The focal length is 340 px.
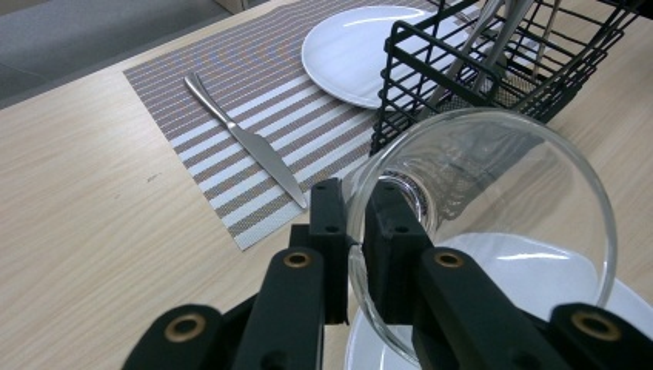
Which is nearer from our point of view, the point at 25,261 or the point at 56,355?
the point at 56,355

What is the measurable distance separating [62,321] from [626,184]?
462 mm

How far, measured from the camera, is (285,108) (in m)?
0.355

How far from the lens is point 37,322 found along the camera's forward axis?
234 mm

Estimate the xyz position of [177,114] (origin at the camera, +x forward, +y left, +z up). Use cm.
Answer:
(35.4, 15.7, 7.5)

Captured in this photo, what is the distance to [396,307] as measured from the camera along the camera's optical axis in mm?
83

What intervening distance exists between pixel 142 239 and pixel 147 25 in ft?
6.086

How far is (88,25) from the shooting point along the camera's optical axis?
1.724 m

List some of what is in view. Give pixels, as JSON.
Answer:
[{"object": "black wire basket", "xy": [499, 70]}]

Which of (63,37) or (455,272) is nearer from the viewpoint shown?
(455,272)

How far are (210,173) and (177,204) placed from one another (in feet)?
0.130

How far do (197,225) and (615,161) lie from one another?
377mm

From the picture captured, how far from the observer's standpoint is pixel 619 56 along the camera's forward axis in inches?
15.53

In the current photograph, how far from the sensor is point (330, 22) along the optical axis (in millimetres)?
421

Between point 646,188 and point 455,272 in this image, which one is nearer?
point 455,272

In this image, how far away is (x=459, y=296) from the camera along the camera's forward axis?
61 millimetres

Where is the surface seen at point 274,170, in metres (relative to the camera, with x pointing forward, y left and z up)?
(0.303, 0.046, 0.014)

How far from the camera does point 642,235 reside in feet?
0.856
